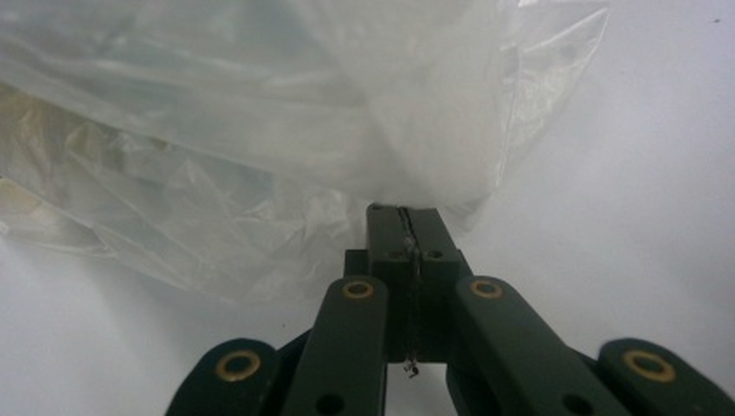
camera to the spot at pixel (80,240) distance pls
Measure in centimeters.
11.5cm
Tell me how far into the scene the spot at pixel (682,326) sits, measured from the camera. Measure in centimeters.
10.0cm
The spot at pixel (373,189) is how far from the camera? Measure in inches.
4.7in
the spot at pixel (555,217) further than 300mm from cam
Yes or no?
no
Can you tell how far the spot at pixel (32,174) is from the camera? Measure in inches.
5.0in
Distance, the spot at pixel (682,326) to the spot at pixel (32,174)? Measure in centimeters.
20.4cm
